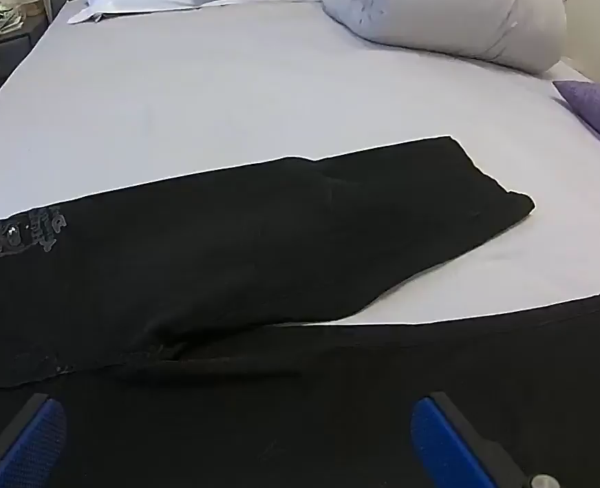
| sensor-to-surface at <101, 133> distance (mm) | 548 |
| bed position in the image | <236, 98> |
